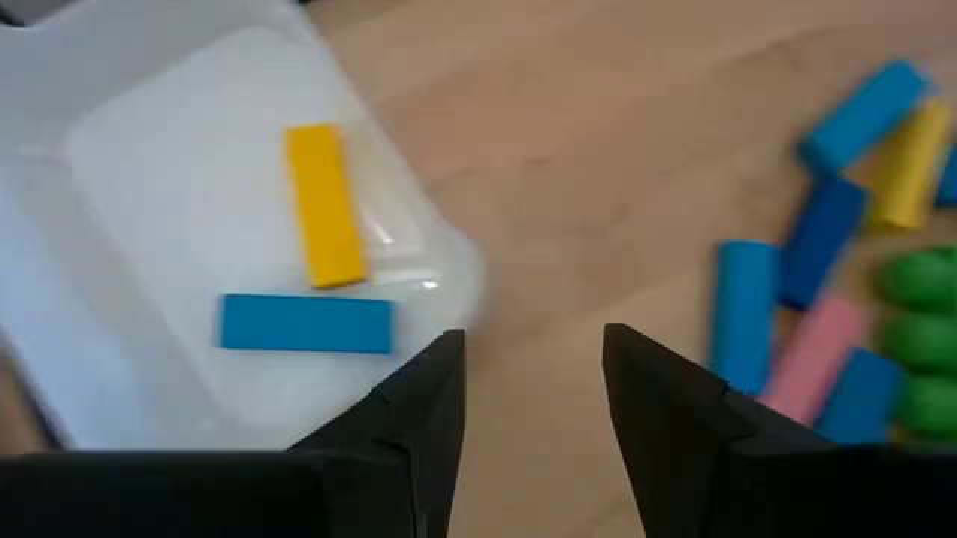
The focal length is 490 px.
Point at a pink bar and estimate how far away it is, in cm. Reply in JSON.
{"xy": [809, 365], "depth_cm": 24.1}
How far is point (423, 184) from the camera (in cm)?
24.7
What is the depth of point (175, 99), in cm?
23.8
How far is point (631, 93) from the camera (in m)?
0.26
